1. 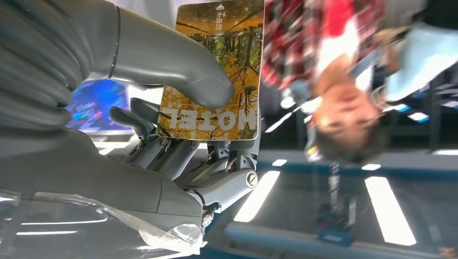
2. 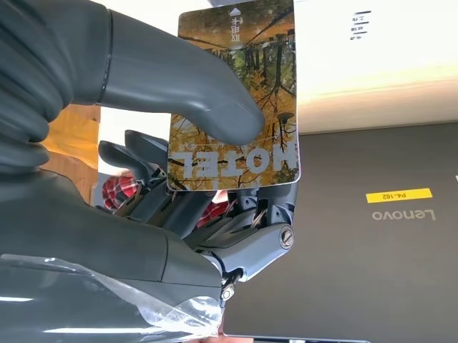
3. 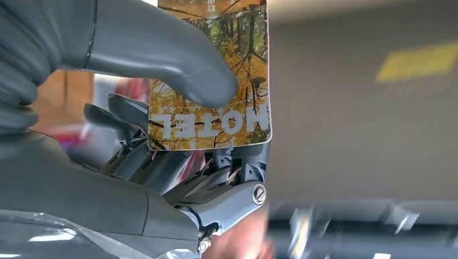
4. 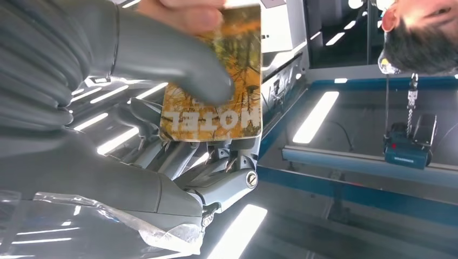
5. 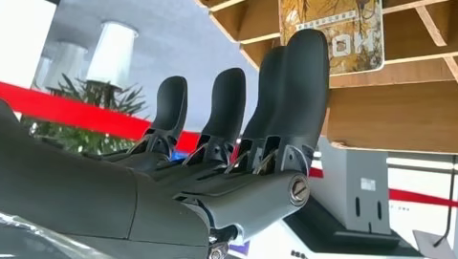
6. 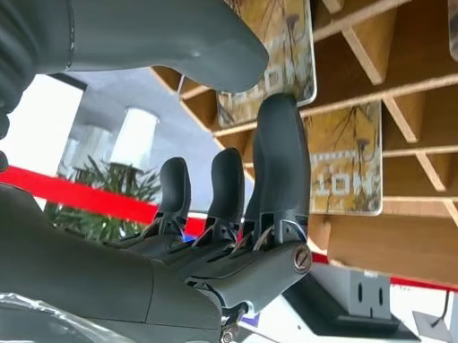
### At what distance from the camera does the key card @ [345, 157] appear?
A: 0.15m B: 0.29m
A: 0.15m

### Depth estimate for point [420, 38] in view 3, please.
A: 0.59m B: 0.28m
B: 0.28m

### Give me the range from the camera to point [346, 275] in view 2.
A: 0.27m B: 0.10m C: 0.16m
A: 0.27m

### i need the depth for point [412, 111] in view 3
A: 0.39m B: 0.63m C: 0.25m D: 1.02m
C: 0.25m

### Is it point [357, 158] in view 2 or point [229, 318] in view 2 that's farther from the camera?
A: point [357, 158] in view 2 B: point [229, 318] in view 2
A: point [357, 158] in view 2

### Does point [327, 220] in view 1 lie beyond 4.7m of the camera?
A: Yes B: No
B: No

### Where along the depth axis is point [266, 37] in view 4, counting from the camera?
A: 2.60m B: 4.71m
B: 4.71m

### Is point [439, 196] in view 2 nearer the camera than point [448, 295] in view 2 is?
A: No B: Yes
A: No

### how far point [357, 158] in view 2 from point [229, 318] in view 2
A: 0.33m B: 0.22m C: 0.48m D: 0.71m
B: 0.22m

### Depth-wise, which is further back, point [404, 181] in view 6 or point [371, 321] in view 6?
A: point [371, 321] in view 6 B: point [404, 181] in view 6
A: point [371, 321] in view 6

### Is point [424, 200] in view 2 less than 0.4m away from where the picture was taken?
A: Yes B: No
A: Yes

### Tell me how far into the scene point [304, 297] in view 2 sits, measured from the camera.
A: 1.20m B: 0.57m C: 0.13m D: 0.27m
D: 0.27m

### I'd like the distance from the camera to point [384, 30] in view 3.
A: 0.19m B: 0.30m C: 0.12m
B: 0.30m

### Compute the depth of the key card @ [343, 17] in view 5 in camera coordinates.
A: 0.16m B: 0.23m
A: 0.16m

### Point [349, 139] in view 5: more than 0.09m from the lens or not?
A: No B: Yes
B: Yes

